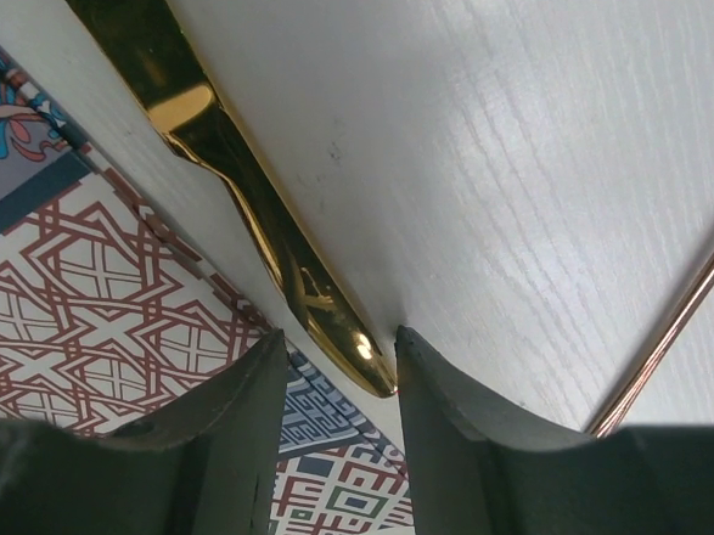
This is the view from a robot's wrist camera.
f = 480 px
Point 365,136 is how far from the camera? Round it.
4 inches

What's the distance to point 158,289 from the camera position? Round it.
5 inches

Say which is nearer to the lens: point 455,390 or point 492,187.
point 455,390

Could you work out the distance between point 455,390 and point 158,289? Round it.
4 inches

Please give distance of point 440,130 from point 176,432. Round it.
3 inches

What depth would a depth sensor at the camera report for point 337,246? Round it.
5 inches

